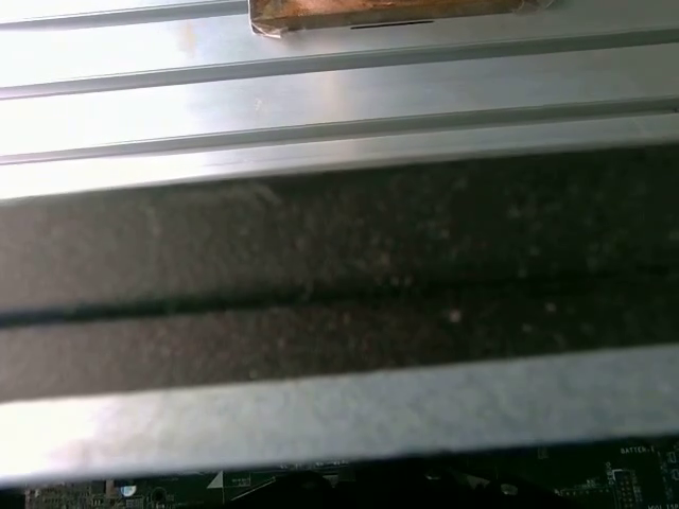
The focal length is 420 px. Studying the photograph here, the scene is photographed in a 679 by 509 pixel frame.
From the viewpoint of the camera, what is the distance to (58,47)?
227mm

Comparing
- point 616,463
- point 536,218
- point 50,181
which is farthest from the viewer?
point 50,181

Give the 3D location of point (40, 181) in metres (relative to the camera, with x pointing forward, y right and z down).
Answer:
(0.214, -0.154, -0.039)

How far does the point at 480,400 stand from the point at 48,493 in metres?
0.204

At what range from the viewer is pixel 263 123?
216 millimetres

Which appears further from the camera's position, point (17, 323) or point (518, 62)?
point (518, 62)

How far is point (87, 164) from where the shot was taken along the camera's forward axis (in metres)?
0.215

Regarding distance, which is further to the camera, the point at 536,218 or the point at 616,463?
the point at 616,463

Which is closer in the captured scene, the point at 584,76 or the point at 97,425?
the point at 97,425

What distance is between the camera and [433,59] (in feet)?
0.719

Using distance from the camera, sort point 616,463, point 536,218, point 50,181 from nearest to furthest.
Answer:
point 536,218 → point 616,463 → point 50,181

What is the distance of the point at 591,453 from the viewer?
16.3 cm

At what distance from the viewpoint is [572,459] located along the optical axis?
0.533ft

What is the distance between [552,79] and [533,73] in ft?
0.033

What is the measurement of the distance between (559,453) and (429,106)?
16.8 centimetres

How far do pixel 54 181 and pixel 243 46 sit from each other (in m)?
0.121

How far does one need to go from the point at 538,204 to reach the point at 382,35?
22.7cm

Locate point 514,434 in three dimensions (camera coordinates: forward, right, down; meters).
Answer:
(0.026, 0.011, 0.011)

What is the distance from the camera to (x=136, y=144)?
8.53 inches

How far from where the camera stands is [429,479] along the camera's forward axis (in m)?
0.156

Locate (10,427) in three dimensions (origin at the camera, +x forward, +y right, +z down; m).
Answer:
(0.027, -0.021, 0.011)

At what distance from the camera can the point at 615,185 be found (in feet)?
0.086

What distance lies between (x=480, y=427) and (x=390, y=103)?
0.212 meters
